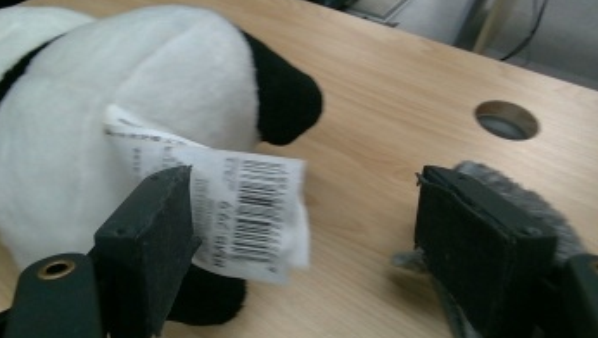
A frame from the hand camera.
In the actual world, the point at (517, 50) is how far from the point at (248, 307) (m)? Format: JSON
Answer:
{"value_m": 1.601}
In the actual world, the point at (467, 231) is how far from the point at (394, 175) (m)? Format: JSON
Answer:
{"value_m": 0.199}
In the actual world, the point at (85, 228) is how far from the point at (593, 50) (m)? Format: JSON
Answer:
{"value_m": 1.907}
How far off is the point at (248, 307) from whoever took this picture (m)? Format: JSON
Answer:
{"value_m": 0.209}
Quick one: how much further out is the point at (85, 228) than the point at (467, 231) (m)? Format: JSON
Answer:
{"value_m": 0.059}
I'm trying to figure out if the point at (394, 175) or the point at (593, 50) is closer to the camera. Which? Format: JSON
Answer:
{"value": "point at (394, 175)"}
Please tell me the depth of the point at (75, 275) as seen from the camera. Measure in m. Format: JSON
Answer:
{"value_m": 0.060}
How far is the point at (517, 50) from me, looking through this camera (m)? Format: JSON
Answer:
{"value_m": 1.462}
